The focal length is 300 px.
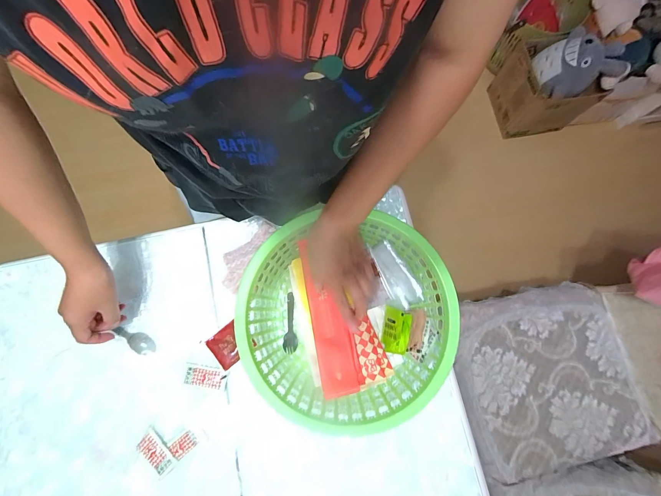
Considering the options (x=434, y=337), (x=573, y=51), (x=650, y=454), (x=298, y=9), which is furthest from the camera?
(x=650, y=454)

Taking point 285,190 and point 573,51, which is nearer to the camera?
point 285,190

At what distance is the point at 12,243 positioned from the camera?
148.0cm

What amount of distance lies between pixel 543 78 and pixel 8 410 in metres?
1.80

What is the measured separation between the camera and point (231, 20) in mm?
171

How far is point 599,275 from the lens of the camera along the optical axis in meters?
1.45

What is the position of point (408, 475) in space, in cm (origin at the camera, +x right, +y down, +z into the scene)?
(13.1, 38.1, 50.2)

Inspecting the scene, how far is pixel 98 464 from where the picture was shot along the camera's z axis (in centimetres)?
47.7

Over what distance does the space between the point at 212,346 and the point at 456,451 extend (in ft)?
1.48

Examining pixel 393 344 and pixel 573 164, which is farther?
pixel 573 164

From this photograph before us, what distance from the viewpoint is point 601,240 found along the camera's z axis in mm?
1492

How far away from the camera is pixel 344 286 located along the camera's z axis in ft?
1.44

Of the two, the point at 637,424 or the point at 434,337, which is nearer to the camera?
the point at 434,337

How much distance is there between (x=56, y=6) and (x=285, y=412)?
43.7 cm

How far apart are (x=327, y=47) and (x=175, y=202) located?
1364mm

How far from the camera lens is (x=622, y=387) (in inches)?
31.91

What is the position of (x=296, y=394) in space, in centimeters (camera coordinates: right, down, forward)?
(-5.2, 22.3, 45.4)

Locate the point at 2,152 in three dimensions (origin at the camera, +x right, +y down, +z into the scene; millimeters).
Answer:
(-357, -104, 326)

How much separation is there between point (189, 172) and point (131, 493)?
51.5 cm

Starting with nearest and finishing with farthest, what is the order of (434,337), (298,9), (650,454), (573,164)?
(298,9) < (434,337) < (650,454) < (573,164)

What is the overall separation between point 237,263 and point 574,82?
1.37 metres

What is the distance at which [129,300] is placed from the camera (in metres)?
0.54

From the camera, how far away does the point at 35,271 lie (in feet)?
1.80
